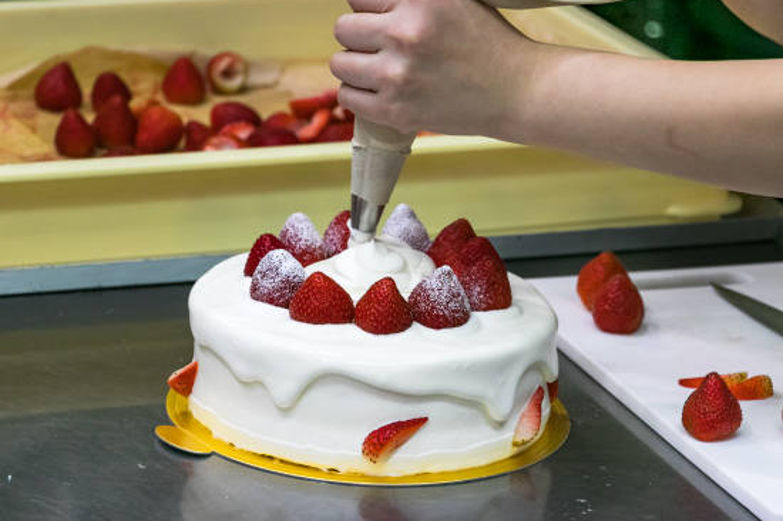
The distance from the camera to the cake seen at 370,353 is 107 cm.
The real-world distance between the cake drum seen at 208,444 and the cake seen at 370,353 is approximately 11 cm.
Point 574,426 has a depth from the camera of 115 cm.
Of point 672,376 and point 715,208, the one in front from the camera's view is point 672,376.
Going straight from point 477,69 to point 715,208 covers 44 cm.
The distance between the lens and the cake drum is 111 cm.
